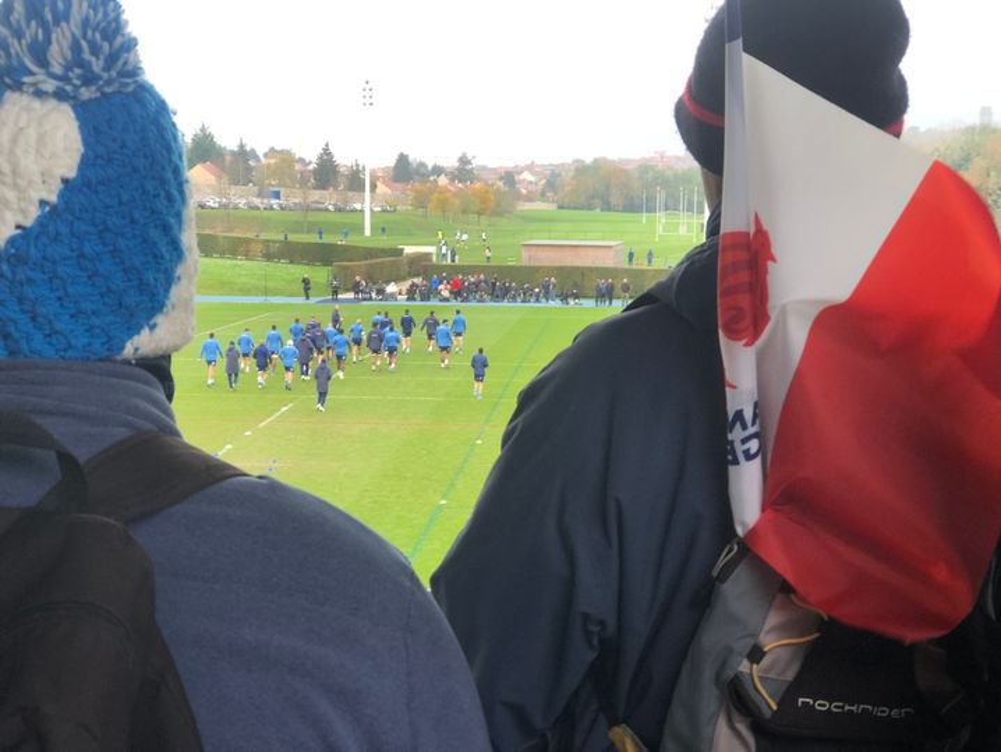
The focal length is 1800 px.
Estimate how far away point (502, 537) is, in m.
1.511
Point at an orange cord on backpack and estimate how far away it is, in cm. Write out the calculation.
Position in the image: (766, 652)
Endpoints: (757, 692), (814, 632)
Apparent size = sqrt((814 - 757)**2 + (692 - 632)**2) = 83 px
Physical size ~ 6.8 cm
Distance from the camera = focal length * physical size / apparent size = 1800 * 6.8 / 83 = 147.5 cm
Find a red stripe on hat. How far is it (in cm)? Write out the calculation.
Position in the image: (721, 120)
Endpoints: (685, 106), (902, 129)
Apparent size = sqrt((902 - 685)**2 + (129 - 106)**2) = 218 px
Physical size ~ 18.6 cm
Distance from the camera = focal length * physical size / apparent size = 1800 * 18.6 / 218 = 153.6 cm
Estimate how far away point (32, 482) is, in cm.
137.4
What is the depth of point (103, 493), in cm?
137.3
